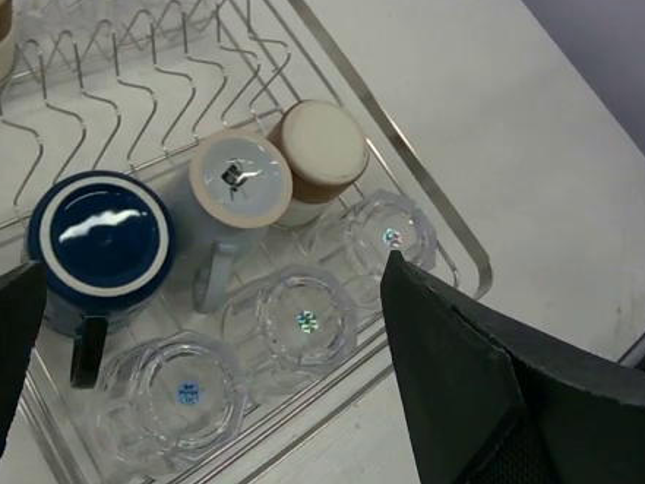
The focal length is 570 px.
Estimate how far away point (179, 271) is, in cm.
43.7
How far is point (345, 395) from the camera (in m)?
0.445
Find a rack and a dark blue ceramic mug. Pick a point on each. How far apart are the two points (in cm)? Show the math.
Rack: at (122, 97), depth: about 48.4 cm
Dark blue ceramic mug: at (103, 236), depth: about 31.6 cm
Difference in the image plane: about 10.9 cm
Depth difference = 48.4 - 31.6 = 16.8 cm
Total distance = sqrt(difference in the image plane^2 + depth difference^2) = sqrt(10.9^2 + 16.8^2) = 20.0 cm
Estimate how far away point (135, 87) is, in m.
0.491
